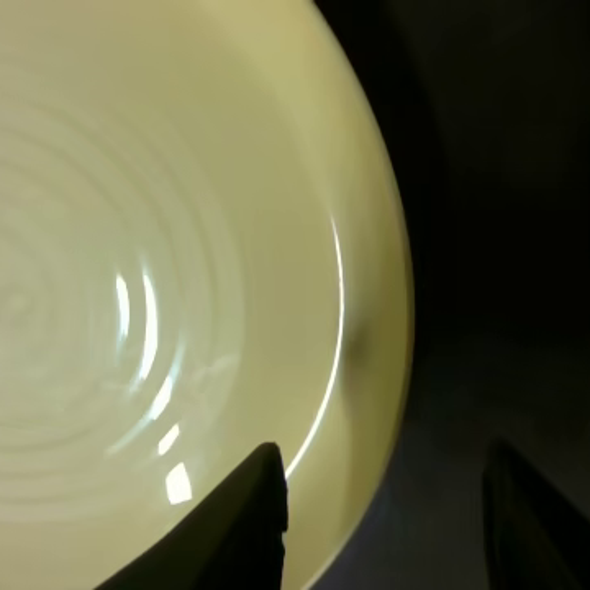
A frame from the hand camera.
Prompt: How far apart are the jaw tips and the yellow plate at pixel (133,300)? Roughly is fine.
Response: ~7 centimetres.

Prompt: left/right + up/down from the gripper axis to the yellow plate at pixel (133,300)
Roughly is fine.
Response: Left: 5 centimetres and up: 2 centimetres.

